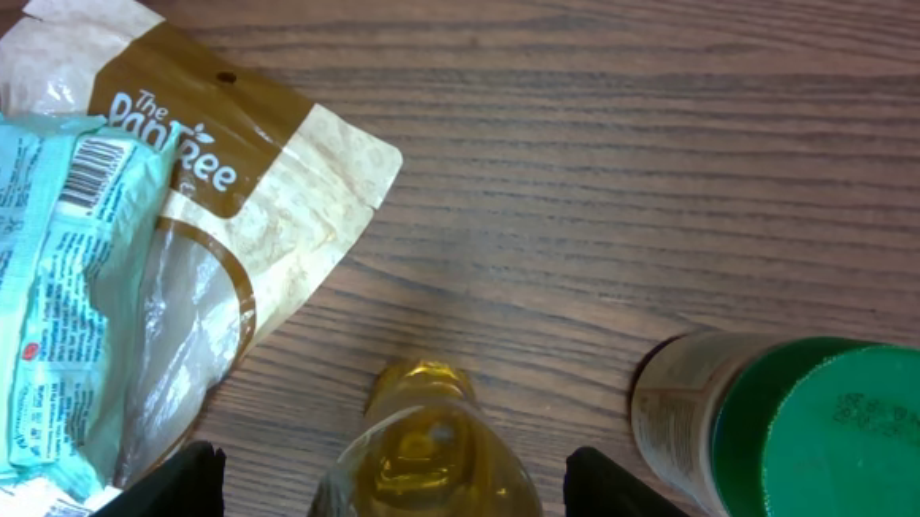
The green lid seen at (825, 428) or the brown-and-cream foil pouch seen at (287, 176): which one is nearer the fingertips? green lid
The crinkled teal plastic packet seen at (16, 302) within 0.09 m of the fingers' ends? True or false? false
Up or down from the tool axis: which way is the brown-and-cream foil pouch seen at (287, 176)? up
